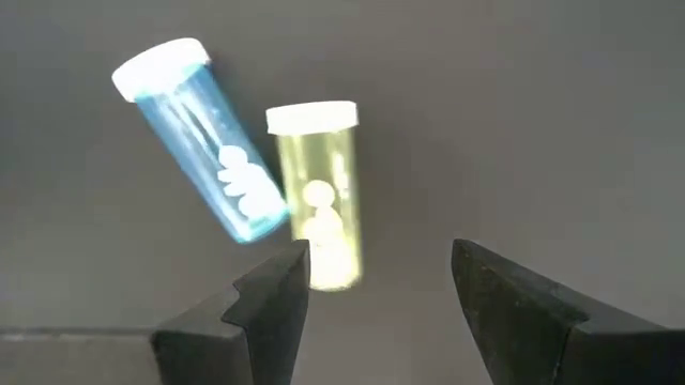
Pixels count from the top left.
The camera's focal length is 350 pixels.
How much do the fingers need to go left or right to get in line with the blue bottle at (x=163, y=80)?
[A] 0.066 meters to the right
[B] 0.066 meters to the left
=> B
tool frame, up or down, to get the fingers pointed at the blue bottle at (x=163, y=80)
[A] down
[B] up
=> B
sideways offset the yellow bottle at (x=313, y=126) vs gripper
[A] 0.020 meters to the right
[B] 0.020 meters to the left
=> B
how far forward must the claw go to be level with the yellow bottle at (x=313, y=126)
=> 0.015 meters
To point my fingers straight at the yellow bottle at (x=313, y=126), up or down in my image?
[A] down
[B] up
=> B
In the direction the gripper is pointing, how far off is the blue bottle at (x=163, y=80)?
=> 0.014 meters
